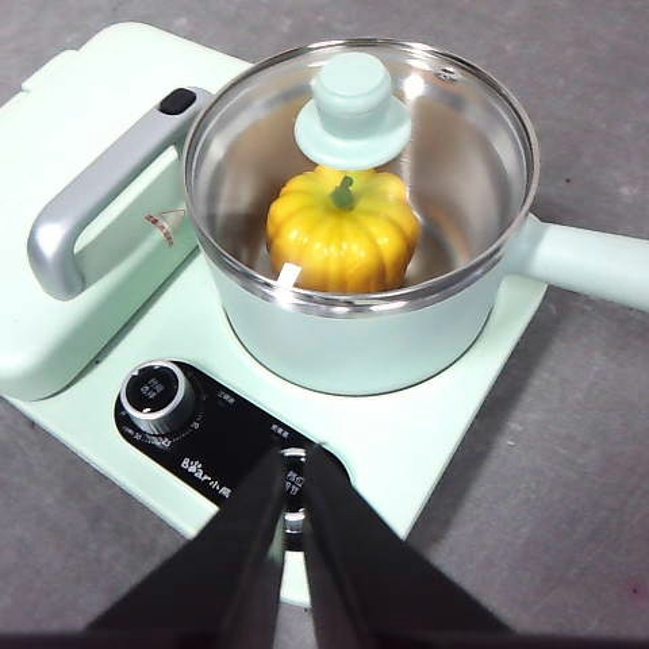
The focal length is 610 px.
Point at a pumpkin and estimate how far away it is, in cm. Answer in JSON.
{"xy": [345, 226], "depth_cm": 30.5}
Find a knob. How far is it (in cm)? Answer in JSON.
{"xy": [156, 395], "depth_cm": 29.9}
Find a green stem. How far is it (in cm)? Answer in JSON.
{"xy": [342, 196], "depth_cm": 30.9}
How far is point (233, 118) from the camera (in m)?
0.30
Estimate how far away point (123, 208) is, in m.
0.33
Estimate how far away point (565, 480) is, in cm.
33.4
